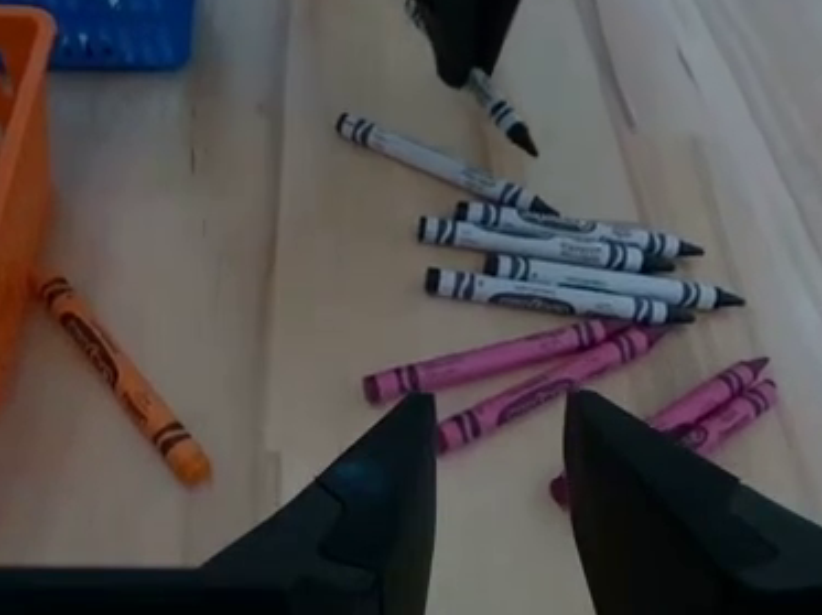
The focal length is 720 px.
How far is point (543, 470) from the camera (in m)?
0.208
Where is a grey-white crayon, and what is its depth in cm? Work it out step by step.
Position in the image: (437, 230)
Endpoints: (417, 229), (670, 264)
Size in pixels = √((670 - 417)² + (264 - 229)²) = 255 px
Physical size ≈ 9.1 cm
Distance from the camera = focal length × physical size / size in pixels = 720 × 9.1 / 255 = 25.7 cm
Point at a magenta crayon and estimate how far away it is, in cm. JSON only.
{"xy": [457, 369], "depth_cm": 21.6}
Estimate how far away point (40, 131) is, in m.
0.199
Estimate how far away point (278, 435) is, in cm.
20.2
